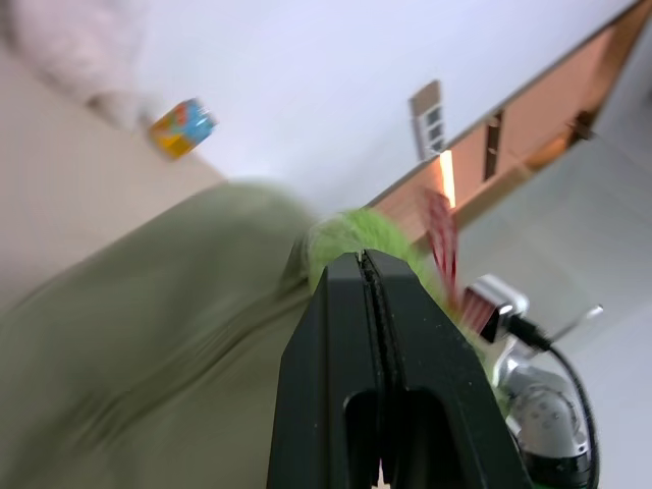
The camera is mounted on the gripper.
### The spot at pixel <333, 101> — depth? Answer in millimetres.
The camera is 895 millimetres from the spot at pixel <333, 101>.

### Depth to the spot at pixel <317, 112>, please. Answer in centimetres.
The spot at pixel <317, 112> sits about 89.4 centimetres away.

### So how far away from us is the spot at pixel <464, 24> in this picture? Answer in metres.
It's roughly 0.923 metres from the lens.

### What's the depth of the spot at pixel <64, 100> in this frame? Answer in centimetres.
Its depth is about 43.3 centimetres.

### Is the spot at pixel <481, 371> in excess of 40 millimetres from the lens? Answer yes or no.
Yes

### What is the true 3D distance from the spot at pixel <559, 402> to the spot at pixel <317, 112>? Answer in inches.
It's about 28.7 inches.

